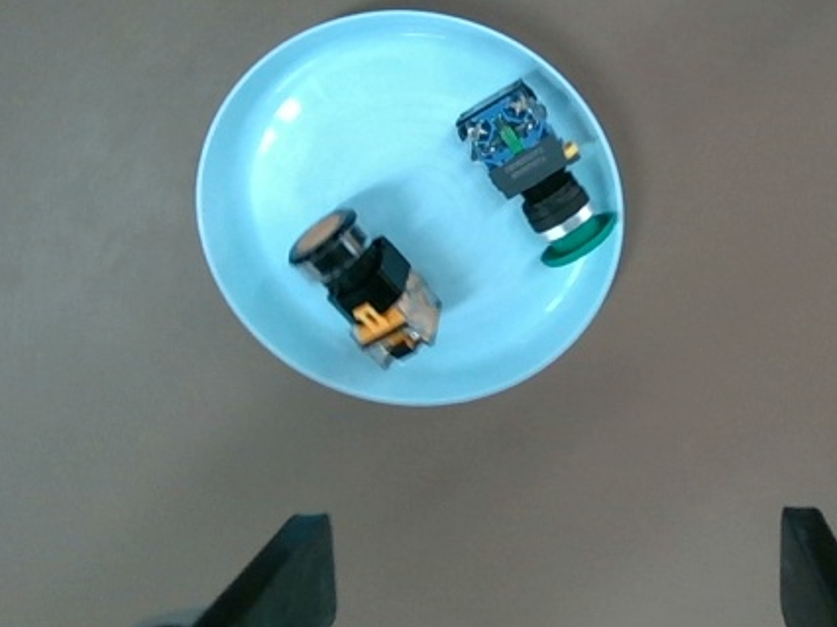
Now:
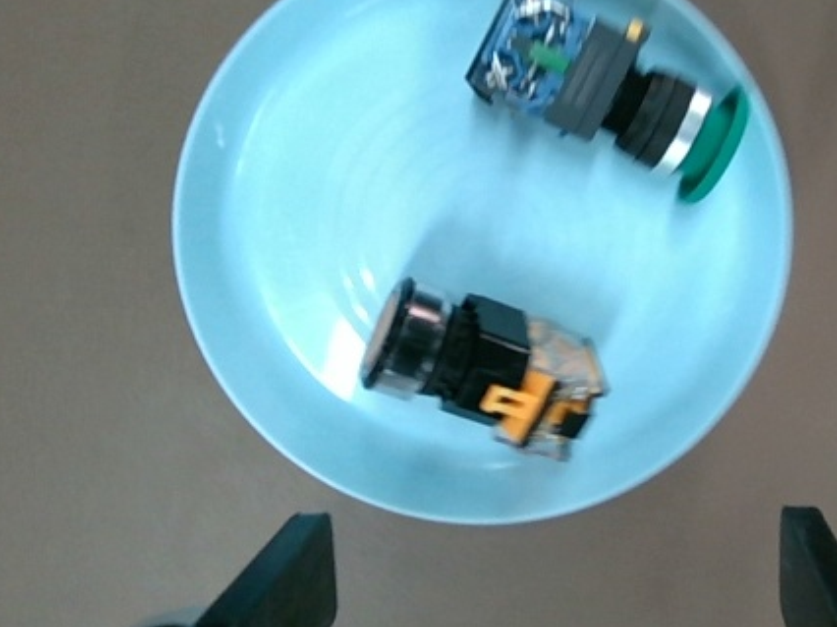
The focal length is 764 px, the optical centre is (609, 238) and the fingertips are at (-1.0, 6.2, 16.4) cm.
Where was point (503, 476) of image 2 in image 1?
[339, 355]
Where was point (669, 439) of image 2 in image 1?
[451, 388]
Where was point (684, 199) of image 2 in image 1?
[545, 260]
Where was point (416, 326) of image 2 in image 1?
[343, 247]
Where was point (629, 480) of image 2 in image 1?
[414, 399]
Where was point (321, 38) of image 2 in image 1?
[384, 36]
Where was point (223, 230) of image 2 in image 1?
[252, 110]
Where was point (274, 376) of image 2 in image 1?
[231, 218]
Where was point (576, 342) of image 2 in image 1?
[431, 301]
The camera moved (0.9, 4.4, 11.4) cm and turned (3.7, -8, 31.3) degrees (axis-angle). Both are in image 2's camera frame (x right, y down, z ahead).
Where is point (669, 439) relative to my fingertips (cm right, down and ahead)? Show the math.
In image 1: (451, 388)
Lens distortion: small
With the camera's turn undone = (451, 388) rotated by (-3.7, 8, -31.3) degrees = (667, 468)
Shift in y = 468 - 439 = 29 px
Pixels from centre = 468 - 238 = 230 px
Depth = (focal length * move down - pixels from centre * move ahead) / shift = (764 * 4.4 - 230 * 11.4) / 29 = (3361.6 - 2622) / 29 = 739.6 / 29 = 25.5 cm
Right of the camera = (x - centre x) * depth / focal length = (669 - 609) * 25.5 / 764 = 2.0 cm
Down from the camera = (y - centre y) * depth / focal length = (439 - 238) * 25.5 / 764 = 6.7 cm
Offset = (right, down, depth) - fingertips = (2.0, 6.7, 25.5) - (-1.0, 6.2, 16.4) = (3.0, 0.5, 9.1) cm
Between the fingers? no
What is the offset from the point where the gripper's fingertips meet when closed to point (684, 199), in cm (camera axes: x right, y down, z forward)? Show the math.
In image 1: (545, 260)
Lens distortion: small
With the camera's turn undone = (545, 260) rotated by (-3.7, 8, -31.3) degrees = (681, 309)
Shift in y = 309 - 199 = 110 px
Pixels from centre = 309 - 238 = 71 px
Depth = (focal length * move down - pixels from centre * move ahead) / shift = (764 * 4.4 - 71 * 11.4) / 110 = (3361.6 - 809.4) / 110 = 2552.2 / 110 = 23.2 cm
Right of the camera = (x - centre x) * depth / focal length = (684 - 609) * 23.2 / 764 = 2.3 cm
Down from the camera = (y - centre y) * depth / focal length = (199 - 238) * 23.2 / 764 = -1.2 cm
Offset = (right, down, depth) - fingertips = (2.3, -1.2, 23.2) - (-1.0, 6.2, 16.4) = (3.3, -7.4, 6.8) cm
Between the fingers? no
